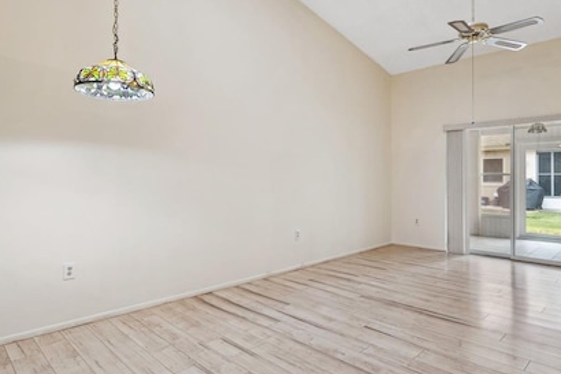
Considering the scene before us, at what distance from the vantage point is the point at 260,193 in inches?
183

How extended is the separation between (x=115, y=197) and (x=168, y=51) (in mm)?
1630

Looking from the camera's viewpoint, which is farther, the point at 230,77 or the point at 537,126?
the point at 537,126

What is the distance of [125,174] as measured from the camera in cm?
350

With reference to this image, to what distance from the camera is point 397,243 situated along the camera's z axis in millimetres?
6851

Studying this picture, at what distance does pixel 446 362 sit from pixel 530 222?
500cm

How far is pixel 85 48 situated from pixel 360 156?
14.3ft

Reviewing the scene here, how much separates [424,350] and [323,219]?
3007 millimetres

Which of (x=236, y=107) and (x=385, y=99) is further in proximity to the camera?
(x=385, y=99)

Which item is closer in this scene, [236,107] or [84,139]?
[84,139]

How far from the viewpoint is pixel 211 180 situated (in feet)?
13.6

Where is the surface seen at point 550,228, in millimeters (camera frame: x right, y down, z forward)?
(4664, 702, 6009)

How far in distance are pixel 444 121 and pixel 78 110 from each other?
18.1 feet

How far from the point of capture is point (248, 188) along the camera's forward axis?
4.51 m

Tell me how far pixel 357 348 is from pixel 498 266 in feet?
11.7

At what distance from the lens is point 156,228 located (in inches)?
147

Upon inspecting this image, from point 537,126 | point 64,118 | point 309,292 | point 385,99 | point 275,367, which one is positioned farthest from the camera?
point 385,99

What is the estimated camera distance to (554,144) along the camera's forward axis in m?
5.51

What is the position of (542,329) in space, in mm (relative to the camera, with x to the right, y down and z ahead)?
(2196, 1187, 2941)

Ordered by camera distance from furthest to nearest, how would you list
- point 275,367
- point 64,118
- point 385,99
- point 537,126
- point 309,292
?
point 385,99 → point 537,126 → point 309,292 → point 64,118 → point 275,367

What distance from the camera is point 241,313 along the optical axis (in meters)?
3.48

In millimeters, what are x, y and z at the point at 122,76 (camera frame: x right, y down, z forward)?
(-986, -697, 2248)

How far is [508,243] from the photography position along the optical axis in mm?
6443
